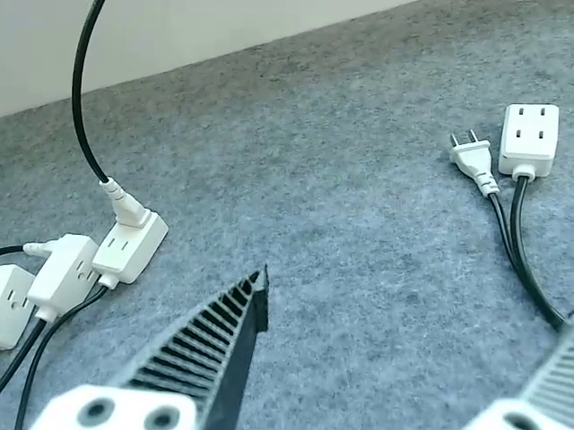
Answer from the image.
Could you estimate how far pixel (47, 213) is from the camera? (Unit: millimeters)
Approximately 334 mm

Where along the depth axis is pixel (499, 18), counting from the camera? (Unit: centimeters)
Approximately 36.7 cm

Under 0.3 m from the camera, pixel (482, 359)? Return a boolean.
True

